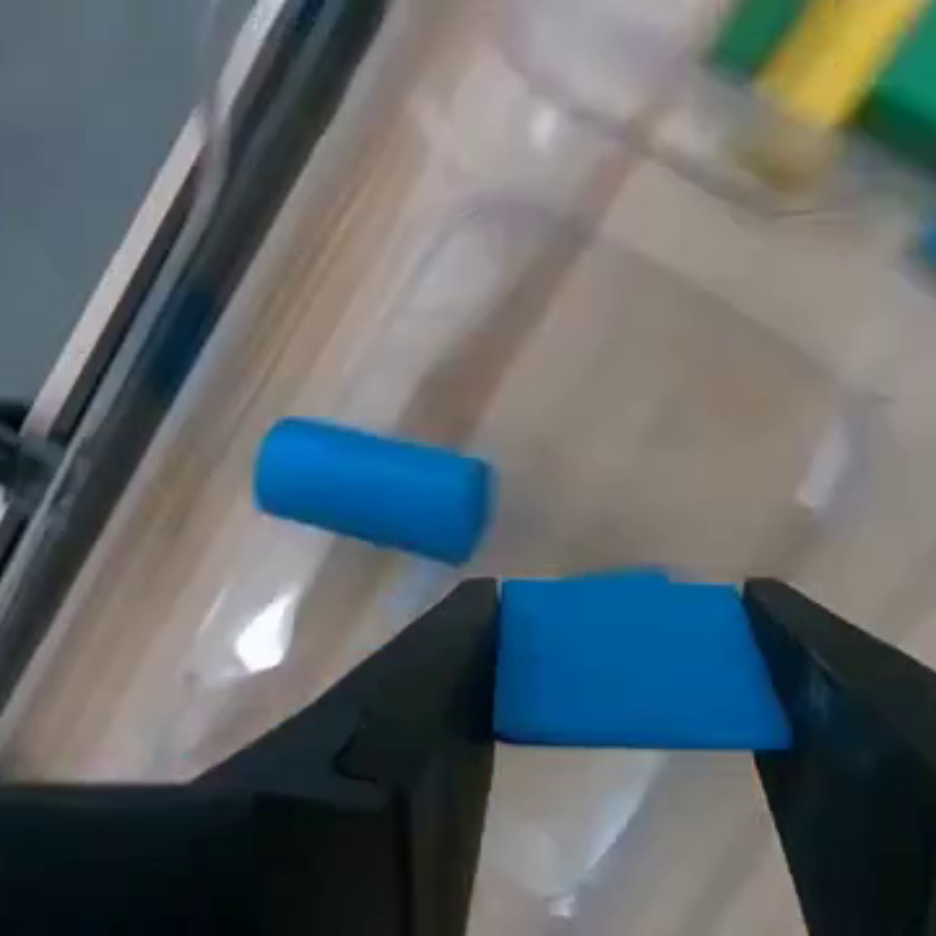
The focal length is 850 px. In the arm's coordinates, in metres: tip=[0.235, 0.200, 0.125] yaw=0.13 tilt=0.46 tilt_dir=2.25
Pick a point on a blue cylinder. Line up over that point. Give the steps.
Blue cylinder: pixel (373, 490)
Where the gripper would land: (627, 622)
Error right in the picture ≈ -0.089 m
Error up in the picture ≈ 0.021 m
Picture right, in the arm's axes = (cos(yaw), sin(yaw)) = (cos(0.13), sin(0.13)) = (0.992, 0.130)
Picture up, in the arm's axes = (-sin(yaw), cos(yaw)) = (-0.130, 0.992)
Move = error right * picture right + error up * picture up = -0.089 * (0.992, 0.130) + 0.021 * (-0.130, 0.992) = (-0.091, 0.009) m
Target = tip + move = (0.235, 0.200) + (-0.091, 0.009) = (0.144, 0.209) m
Distance to move = sqrt((-0.091)^2 + 0.009^2) = 0.091 m
Already lined up (within 0.02 m)? 0.091 >= 0.02, so no
